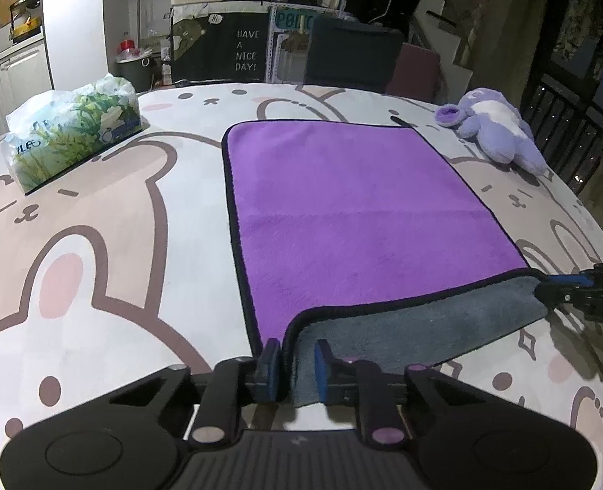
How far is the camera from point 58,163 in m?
0.259

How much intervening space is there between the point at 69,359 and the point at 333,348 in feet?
0.567

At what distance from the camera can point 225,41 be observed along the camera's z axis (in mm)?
1594

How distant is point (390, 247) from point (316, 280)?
77 mm

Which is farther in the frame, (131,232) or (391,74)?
(391,74)

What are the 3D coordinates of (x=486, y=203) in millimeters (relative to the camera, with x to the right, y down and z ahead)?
(237, -59, 339)

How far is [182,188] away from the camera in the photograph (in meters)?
0.270

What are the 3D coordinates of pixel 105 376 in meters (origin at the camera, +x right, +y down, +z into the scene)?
(-0.122, 0.078, 0.147)

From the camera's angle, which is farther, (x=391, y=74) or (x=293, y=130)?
(x=391, y=74)

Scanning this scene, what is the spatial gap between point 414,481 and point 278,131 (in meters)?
0.366

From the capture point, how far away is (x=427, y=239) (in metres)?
0.264

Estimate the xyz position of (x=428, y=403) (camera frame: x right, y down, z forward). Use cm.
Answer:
(3.4, 4.2, 6.9)

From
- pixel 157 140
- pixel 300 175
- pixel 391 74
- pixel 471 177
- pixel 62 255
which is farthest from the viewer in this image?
pixel 391 74

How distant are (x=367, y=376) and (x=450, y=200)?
28.7 cm

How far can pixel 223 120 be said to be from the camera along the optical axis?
0.374 metres

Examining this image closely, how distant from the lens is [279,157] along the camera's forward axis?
31.4 cm

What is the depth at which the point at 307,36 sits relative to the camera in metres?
1.593

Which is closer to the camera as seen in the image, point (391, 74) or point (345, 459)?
point (345, 459)

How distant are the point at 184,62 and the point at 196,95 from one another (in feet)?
5.404

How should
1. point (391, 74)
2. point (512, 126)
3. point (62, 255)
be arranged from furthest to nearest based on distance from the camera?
point (391, 74)
point (512, 126)
point (62, 255)

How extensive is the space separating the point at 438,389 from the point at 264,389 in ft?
0.189

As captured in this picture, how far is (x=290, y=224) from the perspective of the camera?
247mm

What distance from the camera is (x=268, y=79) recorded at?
1.806 metres
